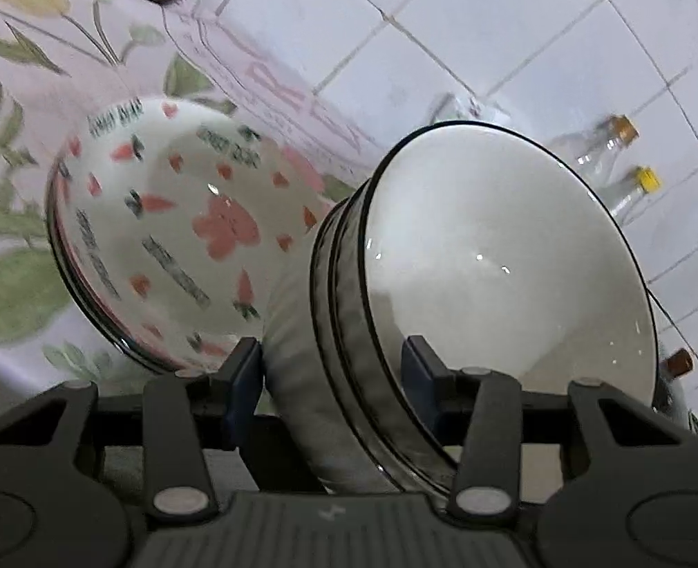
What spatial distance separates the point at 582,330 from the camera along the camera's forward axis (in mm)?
183

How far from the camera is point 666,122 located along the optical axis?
21.95 inches

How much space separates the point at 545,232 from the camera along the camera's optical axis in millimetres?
189

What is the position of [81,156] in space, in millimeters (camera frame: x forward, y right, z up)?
(251, -147, 68)

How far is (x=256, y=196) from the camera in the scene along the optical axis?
0.359 meters

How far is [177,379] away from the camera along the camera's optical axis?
0.102 m

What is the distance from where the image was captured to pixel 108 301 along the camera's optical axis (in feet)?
0.743

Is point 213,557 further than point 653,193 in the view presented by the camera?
No

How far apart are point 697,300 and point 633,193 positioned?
35.5 centimetres

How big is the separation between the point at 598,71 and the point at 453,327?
493 millimetres

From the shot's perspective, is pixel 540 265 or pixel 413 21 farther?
pixel 413 21

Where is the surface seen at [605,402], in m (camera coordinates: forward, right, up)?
(0.090, 0.050, -0.024)

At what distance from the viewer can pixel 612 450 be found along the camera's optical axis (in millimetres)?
71

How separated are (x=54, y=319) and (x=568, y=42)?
0.565m

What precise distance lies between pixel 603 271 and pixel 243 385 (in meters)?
0.138

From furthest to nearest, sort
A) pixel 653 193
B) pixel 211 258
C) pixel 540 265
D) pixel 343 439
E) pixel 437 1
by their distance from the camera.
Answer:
pixel 653 193 → pixel 437 1 → pixel 211 258 → pixel 540 265 → pixel 343 439

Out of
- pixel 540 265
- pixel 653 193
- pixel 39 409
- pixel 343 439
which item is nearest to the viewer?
pixel 39 409

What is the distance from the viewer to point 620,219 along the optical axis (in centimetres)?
62.1

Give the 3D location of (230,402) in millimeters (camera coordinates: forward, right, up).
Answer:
(109, -26, -26)

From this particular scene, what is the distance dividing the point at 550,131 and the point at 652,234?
0.265 metres

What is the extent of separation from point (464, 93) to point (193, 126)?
0.354 metres

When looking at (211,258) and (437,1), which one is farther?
(437,1)

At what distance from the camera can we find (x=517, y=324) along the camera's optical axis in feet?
0.644
